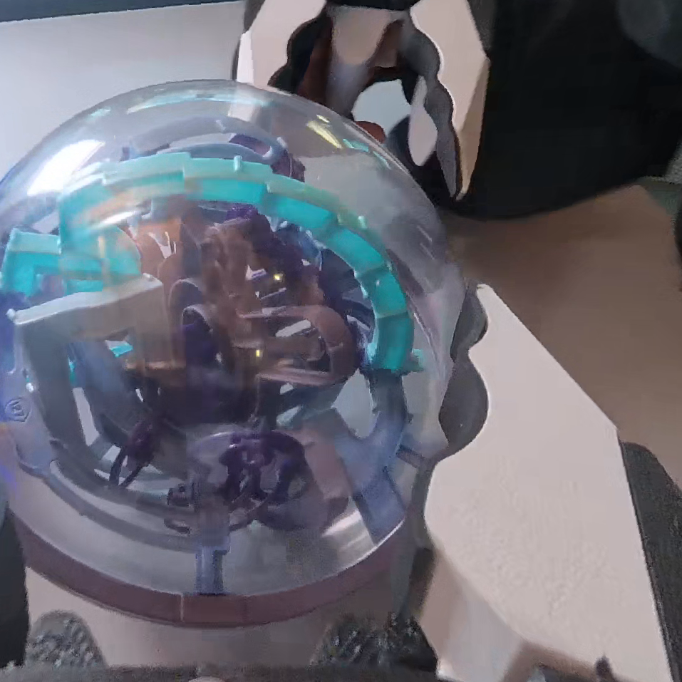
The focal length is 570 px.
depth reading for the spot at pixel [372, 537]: 5 inches.
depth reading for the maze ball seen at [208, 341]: 5 inches.
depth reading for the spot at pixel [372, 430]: 5 inches.
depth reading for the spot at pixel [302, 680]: 2 inches.
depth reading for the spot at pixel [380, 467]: 5 inches.
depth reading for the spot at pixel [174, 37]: 23 inches.
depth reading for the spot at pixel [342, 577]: 5 inches.
